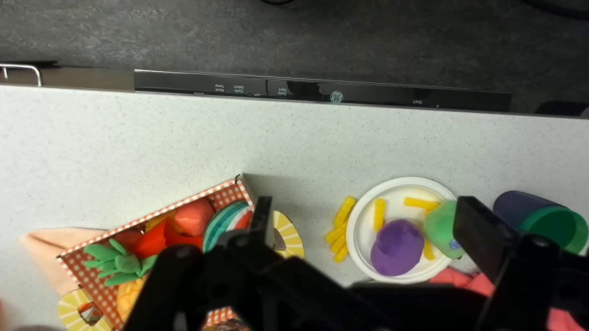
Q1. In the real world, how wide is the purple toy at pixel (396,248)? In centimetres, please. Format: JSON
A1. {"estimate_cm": 6.3}

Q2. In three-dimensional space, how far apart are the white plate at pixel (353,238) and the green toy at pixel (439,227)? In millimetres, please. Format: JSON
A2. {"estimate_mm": 121}

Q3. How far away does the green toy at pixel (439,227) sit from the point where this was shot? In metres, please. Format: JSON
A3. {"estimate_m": 0.457}

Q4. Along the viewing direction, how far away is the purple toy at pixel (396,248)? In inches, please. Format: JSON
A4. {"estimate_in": 18.0}

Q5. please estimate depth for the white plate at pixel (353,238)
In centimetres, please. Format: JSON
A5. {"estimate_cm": 50.3}

